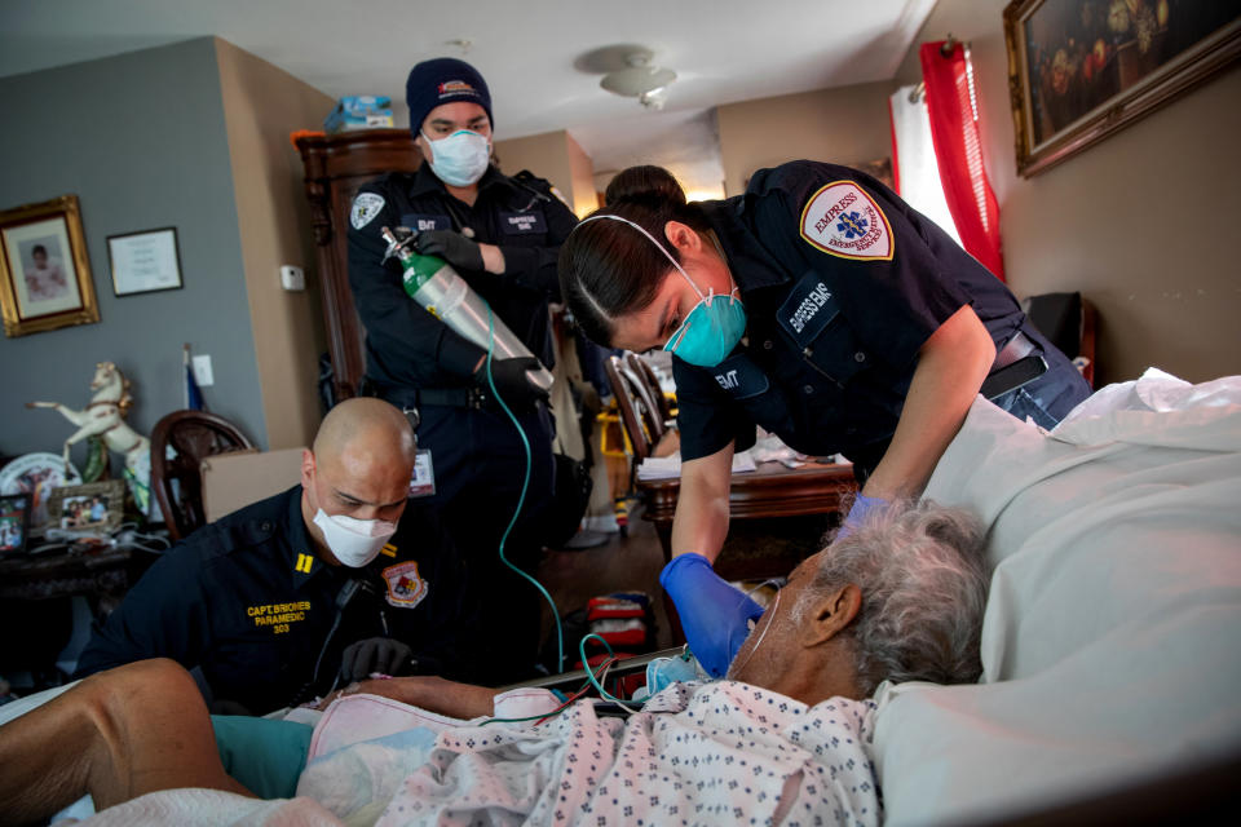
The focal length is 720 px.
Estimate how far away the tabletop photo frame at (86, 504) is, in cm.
272.5
